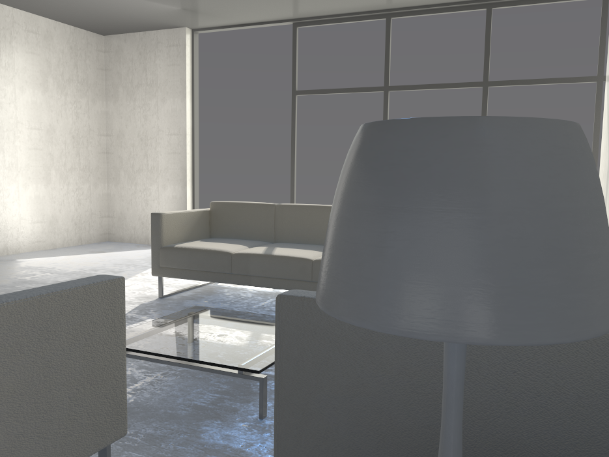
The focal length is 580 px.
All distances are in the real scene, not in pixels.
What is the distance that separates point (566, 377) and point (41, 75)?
21.0 ft

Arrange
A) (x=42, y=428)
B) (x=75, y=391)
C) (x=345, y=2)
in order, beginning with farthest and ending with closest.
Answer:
1. (x=345, y=2)
2. (x=75, y=391)
3. (x=42, y=428)

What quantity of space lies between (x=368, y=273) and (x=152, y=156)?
6613 mm

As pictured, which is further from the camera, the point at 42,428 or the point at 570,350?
the point at 42,428

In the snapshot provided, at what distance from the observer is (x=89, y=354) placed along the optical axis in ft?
4.65

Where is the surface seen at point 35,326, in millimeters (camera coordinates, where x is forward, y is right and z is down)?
(1267, -590, 216)

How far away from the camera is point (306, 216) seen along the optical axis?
414 centimetres

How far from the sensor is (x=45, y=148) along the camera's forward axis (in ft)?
20.7

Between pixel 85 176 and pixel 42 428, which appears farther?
pixel 85 176

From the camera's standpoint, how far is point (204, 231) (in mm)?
4434

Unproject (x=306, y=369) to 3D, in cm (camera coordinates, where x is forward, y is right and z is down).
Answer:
(132, 0, 32)

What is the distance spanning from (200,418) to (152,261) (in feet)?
6.96

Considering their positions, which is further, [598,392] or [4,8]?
[4,8]

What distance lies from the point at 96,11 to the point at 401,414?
19.3ft

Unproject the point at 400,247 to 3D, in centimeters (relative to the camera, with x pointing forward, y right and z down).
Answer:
(57, 9, 2)

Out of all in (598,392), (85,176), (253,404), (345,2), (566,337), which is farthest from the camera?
(85,176)

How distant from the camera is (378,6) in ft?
18.4

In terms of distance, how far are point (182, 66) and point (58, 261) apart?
258 centimetres

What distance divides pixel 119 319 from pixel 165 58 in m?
5.72

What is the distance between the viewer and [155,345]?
2.28 m

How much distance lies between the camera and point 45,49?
6.26 meters

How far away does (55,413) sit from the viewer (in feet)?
4.37

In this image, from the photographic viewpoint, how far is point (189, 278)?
12.8 feet
